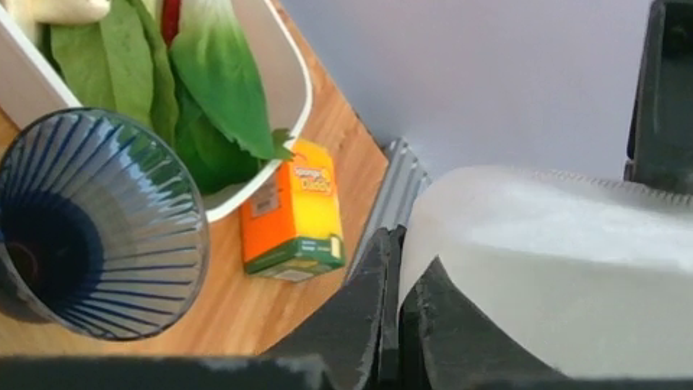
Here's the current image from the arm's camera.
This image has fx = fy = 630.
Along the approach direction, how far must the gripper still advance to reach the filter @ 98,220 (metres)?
Approximately 0.082m
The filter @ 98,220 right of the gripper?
No
